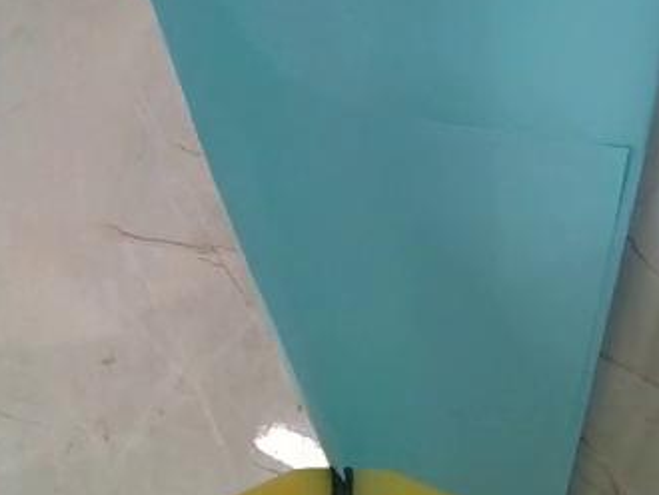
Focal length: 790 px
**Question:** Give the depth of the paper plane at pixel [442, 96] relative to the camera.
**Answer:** approximately 113mm

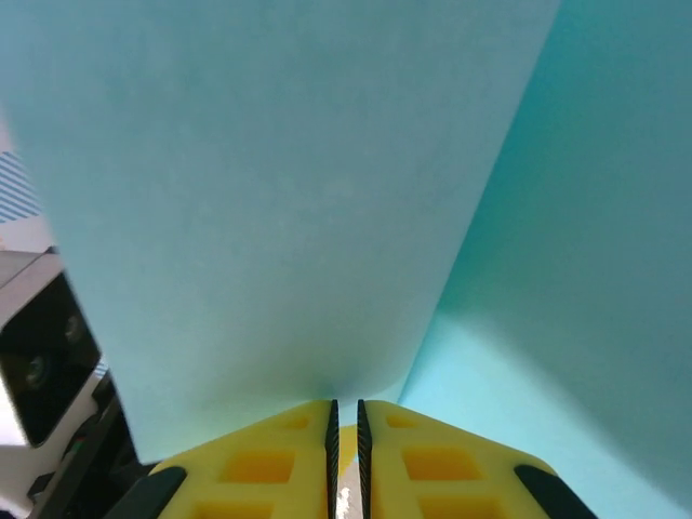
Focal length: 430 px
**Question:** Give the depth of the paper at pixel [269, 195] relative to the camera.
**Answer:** approximately 69mm

